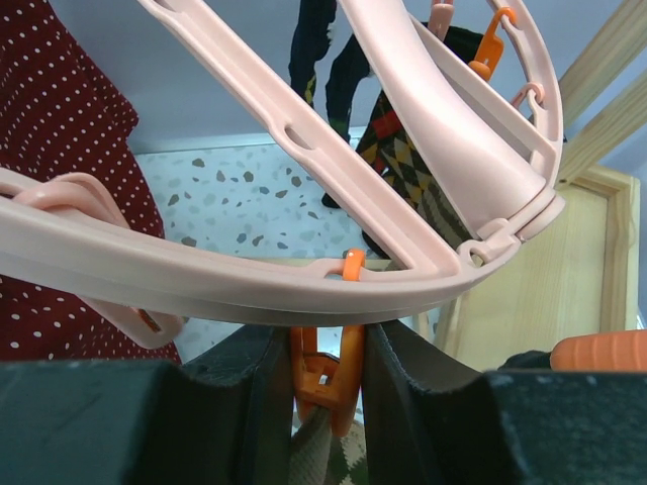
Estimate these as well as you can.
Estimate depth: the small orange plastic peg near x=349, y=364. About 11.0 cm
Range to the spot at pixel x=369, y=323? About 10.5 cm
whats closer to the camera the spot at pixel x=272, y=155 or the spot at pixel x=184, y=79 The spot at pixel x=184, y=79
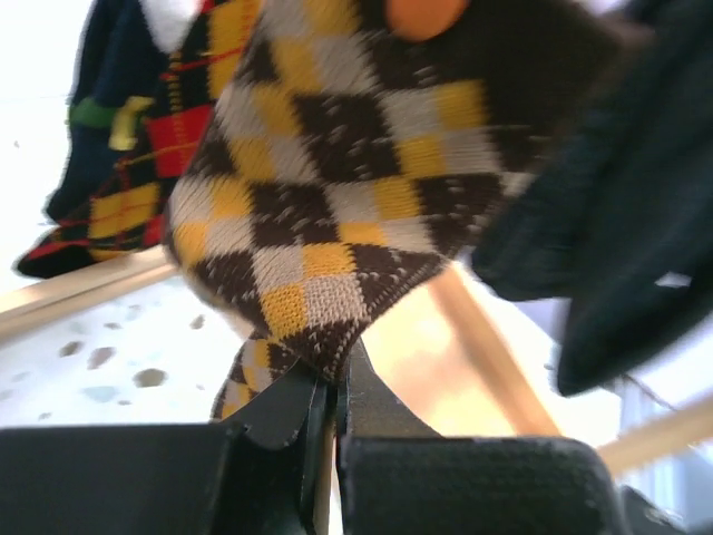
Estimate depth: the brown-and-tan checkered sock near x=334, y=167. About 10.7 cm
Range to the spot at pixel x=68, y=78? About 48.2 cm
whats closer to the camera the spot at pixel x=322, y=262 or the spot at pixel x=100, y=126 The spot at pixel x=322, y=262
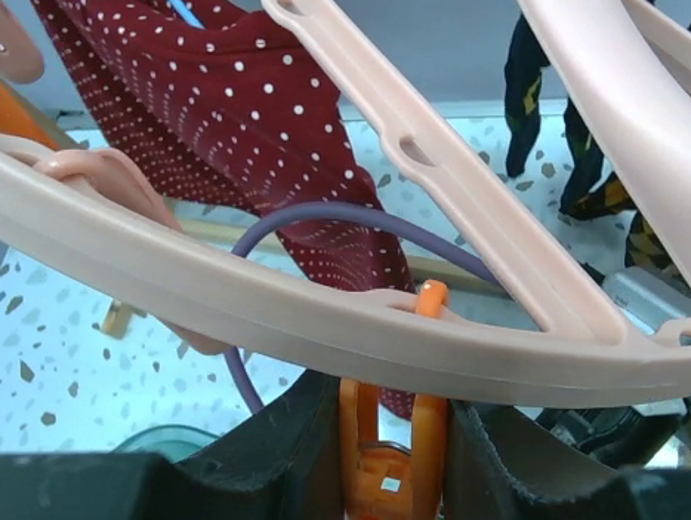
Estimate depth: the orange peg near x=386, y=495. About 11.1 cm
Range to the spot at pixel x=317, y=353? About 8.7 cm
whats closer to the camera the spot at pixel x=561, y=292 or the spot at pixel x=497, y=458 The spot at pixel x=497, y=458
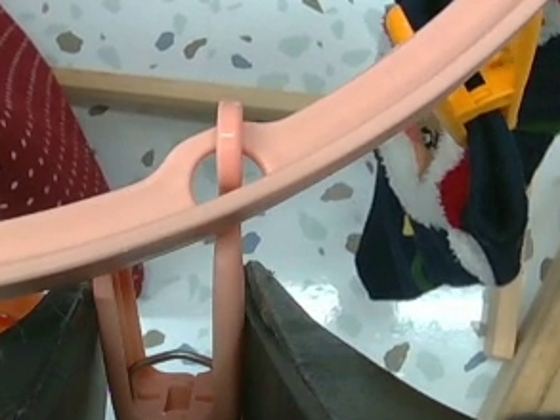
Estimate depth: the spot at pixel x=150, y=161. About 50.8 cm
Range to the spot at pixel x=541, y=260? About 48.5 cm
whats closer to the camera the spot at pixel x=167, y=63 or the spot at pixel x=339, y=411 The spot at pixel x=339, y=411
